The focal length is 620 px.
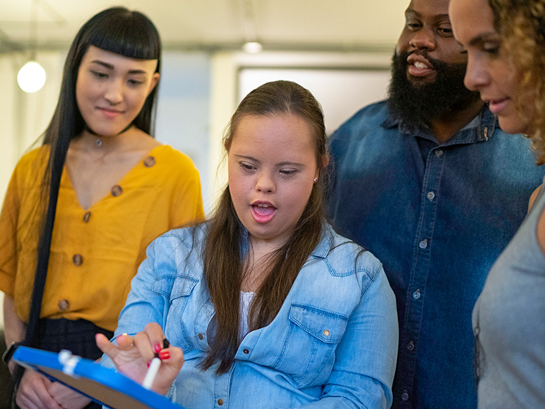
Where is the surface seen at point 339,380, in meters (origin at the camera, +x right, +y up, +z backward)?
(0.13, -0.35, -1.26)

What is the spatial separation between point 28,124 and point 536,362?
544 centimetres

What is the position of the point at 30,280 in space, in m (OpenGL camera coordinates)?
(-0.65, -0.20, -1.64)

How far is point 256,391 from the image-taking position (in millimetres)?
1232

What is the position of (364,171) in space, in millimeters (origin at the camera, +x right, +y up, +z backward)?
(252, 90, -1728)

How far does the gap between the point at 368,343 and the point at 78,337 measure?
0.75 m

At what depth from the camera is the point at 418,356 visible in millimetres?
1588

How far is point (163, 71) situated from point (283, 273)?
4.69 metres

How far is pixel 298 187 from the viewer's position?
1.34 metres

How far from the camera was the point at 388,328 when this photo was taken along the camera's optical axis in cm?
130

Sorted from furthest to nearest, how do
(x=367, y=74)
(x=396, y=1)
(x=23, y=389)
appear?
1. (x=367, y=74)
2. (x=396, y=1)
3. (x=23, y=389)

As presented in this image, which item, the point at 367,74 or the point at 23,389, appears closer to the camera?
the point at 23,389

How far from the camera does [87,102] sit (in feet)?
5.51

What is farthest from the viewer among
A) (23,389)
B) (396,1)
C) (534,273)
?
(396,1)

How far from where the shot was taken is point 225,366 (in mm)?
1244

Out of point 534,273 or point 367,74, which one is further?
point 367,74

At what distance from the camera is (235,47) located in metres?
5.90

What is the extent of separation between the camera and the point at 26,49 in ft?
18.7

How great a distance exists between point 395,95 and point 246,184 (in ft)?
1.97

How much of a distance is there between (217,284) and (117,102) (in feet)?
2.06

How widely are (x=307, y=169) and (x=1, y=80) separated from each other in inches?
201

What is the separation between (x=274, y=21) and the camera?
524 centimetres

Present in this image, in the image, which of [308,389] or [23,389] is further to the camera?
[23,389]
